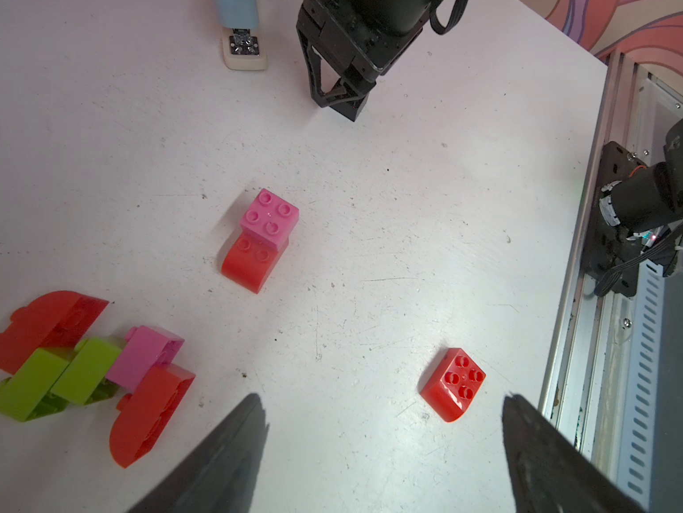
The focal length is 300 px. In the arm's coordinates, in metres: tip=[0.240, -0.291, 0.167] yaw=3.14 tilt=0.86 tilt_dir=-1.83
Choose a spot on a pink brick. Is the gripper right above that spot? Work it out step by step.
Pink brick: at (269, 216)
Spot straight below the gripper: (325, 382)
Error right in the picture ≈ -0.051 m
Error up in the picture ≈ 0.109 m
Picture right, in the arm's axes = (cos(yaw), sin(yaw)) = (cos(3.14), sin(3.14)) = (-1.000, 0.002)
Picture up, in the arm's axes = (-sin(yaw), cos(yaw)) = (-0.002, -1.000)
Move = error right × picture right + error up × picture up = -0.051 × (-1.000, 0.002) + 0.109 × (-0.002, -1.000) = (0.051, -0.109) m
Goal = tip + move = (0.240, -0.291) + (0.051, -0.109) = (0.291, -0.400) m
Distance to move = √(0.051² + (-0.109)²) = 0.120 m
Lined up (within 0.02 m)? 0.120 ≥ 0.02, so no
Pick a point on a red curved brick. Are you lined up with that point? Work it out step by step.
Red curved brick: at (248, 269)
Spot straight below the gripper: (325, 382)
Error right in the picture ≈ -0.064 m
Error up in the picture ≈ 0.076 m
Picture right, in the arm's axes = (cos(yaw), sin(yaw)) = (cos(3.14), sin(3.14)) = (-1.000, 0.002)
Picture up, in the arm's axes = (-sin(yaw), cos(yaw)) = (-0.002, -1.000)
Move = error right × picture right + error up × picture up = -0.064 × (-1.000, 0.002) + 0.076 × (-0.002, -1.000) = (0.064, -0.076) m
Goal = tip + move = (0.240, -0.291) + (0.064, -0.076) = (0.304, -0.367) m
Distance to move = √(0.064² + (-0.076)²) = 0.099 m
Lined up (within 0.02 m)? 0.099 ≥ 0.02, so no
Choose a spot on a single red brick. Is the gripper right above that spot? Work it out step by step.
Single red brick: at (453, 383)
Spot straight below the gripper: (325, 382)
Error right in the picture ≈ 0.101 m
Error up in the picture ≈ -0.002 m
Picture right, in the arm's axes = (cos(yaw), sin(yaw)) = (cos(3.14), sin(3.14)) = (-1.000, 0.002)
Picture up, in the arm's axes = (-sin(yaw), cos(yaw)) = (-0.002, -1.000)
Move = error right × picture right + error up × picture up = 0.101 × (-1.000, 0.002) + (-0.002) × (-0.002, -1.000) = (-0.101, 0.002) m
Goal = tip + move = (0.240, -0.291) + (-0.101, 0.002) = (0.139, -0.289) m
Distance to move = √((-0.101)² + 0.002²) = 0.101 m
Lined up (within 0.02 m)? 0.101 ≥ 0.02, so no
